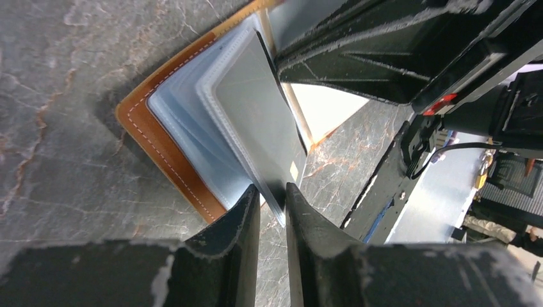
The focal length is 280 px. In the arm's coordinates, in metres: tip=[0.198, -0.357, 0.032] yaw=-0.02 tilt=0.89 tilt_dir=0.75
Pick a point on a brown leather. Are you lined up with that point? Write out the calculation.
Brown leather: at (136, 118)
Where the gripper would land if lowered vertically: (245, 176)
Offset right in the picture ≈ -0.058 m
Offset up in the picture ≈ 0.043 m
Picture right, in the arm's axes = (cos(yaw), sin(yaw)) = (cos(-0.02), sin(-0.02)) = (1.000, -0.020)
Picture up, in the arm's axes = (-sin(yaw), cos(yaw)) = (0.020, 1.000)
Move = offset right × picture right + offset up × picture up = -0.058 × (1.000, -0.020) + 0.043 × (0.020, 1.000) = (-0.057, 0.044) m
Goal = tip + move = (0.198, -0.357) + (-0.057, 0.044) = (0.141, -0.313) m
Distance to move = √((-0.057)² + 0.044²) = 0.072 m
Lined up (within 0.02 m)? 0.072 ≥ 0.02, so no
